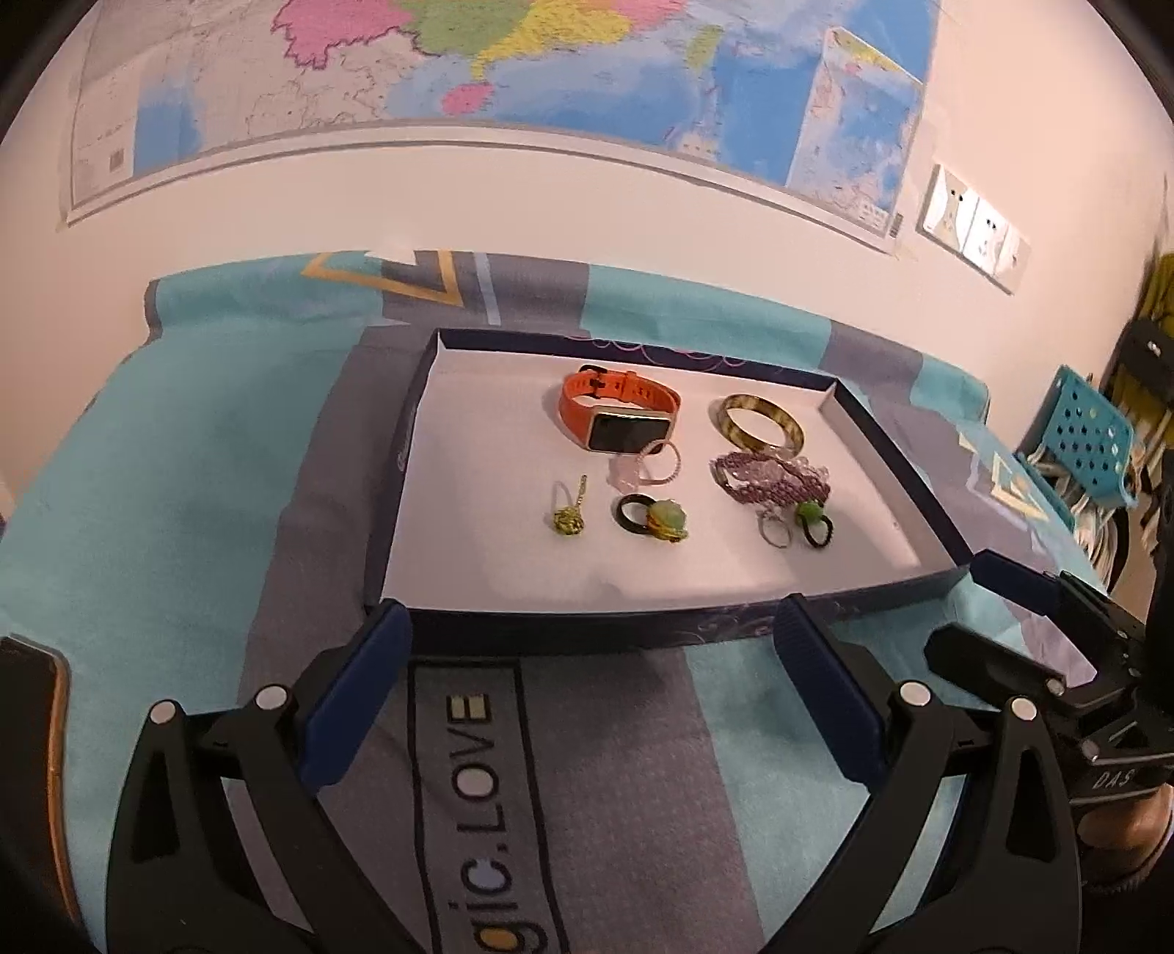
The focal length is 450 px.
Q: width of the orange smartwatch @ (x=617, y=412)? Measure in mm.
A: Maybe 63 mm.
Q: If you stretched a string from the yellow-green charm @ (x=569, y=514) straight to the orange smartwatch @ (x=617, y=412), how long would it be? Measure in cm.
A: Best guess: 6.1 cm.
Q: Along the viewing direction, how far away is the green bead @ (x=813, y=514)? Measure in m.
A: The camera is 0.217 m from the green bead @ (x=813, y=514).
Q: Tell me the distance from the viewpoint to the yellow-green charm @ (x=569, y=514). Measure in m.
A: 0.194 m or so.
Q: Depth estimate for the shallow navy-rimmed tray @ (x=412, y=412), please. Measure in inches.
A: I'd estimate 7.8 in.
